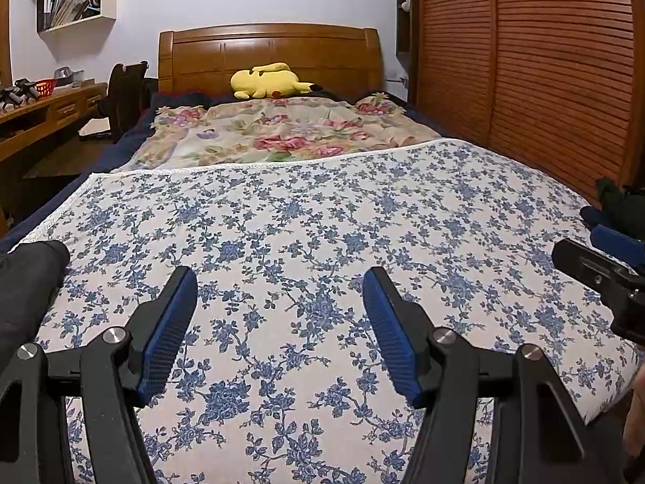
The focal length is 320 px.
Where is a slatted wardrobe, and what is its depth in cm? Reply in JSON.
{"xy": [521, 17], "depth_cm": 75.4}
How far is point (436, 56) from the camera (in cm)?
138.8
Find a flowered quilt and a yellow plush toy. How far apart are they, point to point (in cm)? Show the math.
Flowered quilt: pixel (282, 130), depth ≈ 127.7 cm
Yellow plush toy: pixel (272, 80), depth ≈ 168.1 cm
Difference in the image plane ≈ 37.1 cm
Depth difference = 168.1 - 127.7 = 40.4 cm
Total distance = sqrt(difference in the image plane^2 + depth difference^2) = sqrt(37.1^2 + 40.4^2) = 54.9 cm
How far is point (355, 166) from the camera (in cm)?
84.8
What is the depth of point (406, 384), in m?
0.073
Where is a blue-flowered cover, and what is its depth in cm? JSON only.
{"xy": [313, 238], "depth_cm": 55.4}
